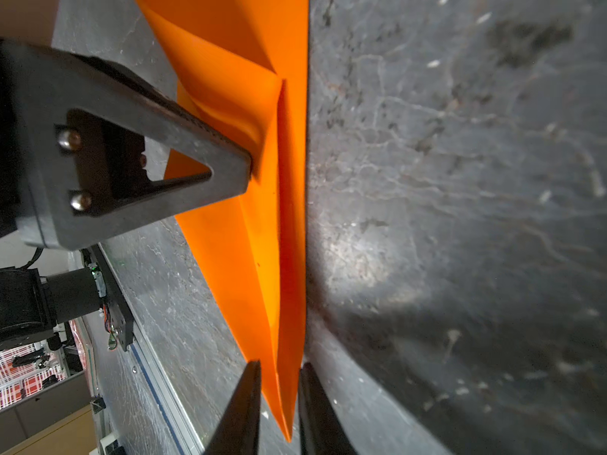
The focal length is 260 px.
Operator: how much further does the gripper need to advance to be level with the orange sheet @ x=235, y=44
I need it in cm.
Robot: Close to 6.5 centimeters.
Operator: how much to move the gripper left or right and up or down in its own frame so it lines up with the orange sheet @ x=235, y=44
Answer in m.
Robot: You'd move 0.016 meters to the left and 0.104 meters up.
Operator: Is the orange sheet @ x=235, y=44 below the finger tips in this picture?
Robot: No.
